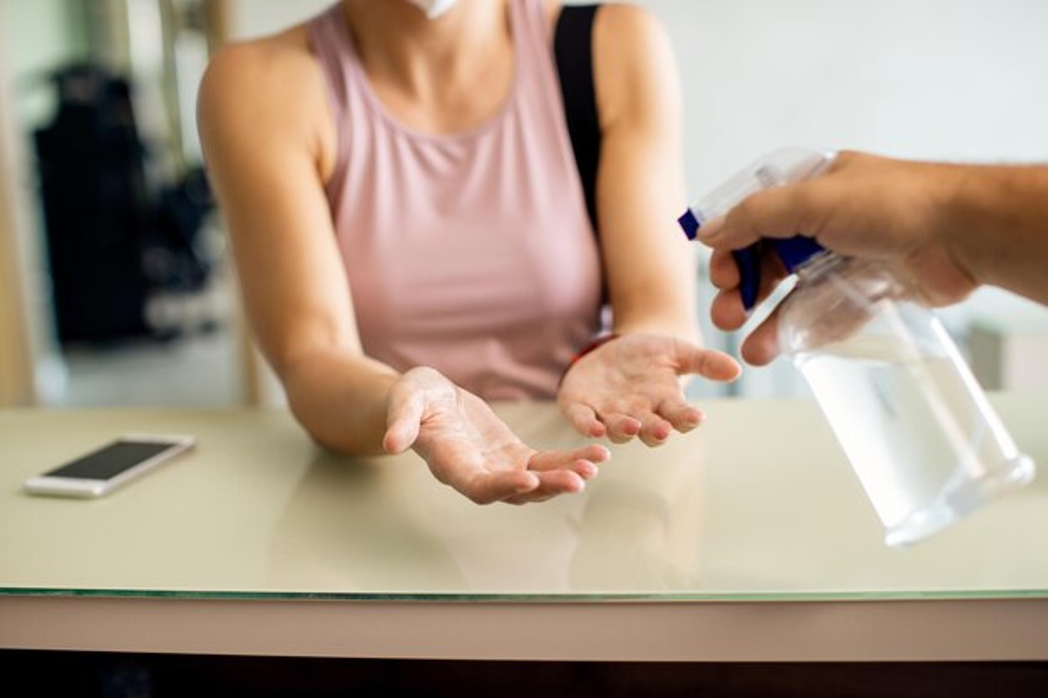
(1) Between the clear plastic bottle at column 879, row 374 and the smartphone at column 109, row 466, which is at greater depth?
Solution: the smartphone
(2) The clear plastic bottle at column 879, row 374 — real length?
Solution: about 22.6 cm
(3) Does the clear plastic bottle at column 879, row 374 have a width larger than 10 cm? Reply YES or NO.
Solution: NO
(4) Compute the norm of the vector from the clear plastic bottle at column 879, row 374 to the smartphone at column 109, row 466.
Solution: about 50.9 cm
